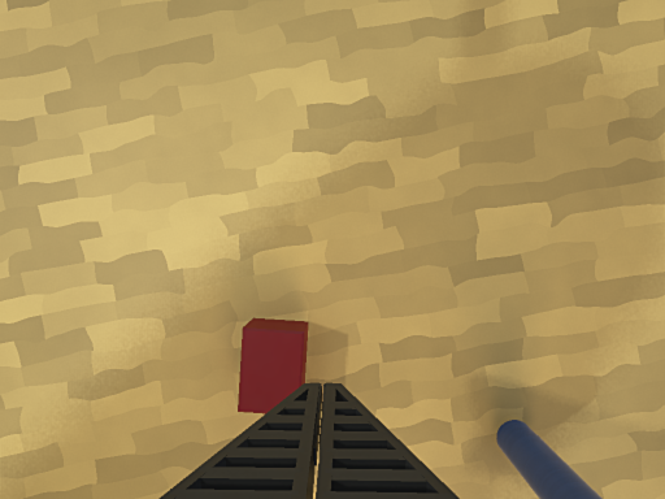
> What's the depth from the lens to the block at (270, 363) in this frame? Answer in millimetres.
206
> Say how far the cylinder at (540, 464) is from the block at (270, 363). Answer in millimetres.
125
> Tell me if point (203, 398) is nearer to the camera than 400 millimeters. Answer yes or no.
yes
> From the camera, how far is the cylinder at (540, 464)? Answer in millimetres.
189
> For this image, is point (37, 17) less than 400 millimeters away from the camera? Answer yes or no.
yes
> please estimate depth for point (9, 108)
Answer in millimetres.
234
